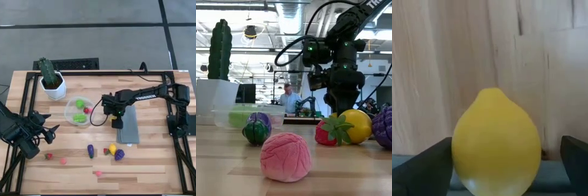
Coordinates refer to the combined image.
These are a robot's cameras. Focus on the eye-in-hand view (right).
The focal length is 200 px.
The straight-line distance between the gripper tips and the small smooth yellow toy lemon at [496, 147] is 24 mm.
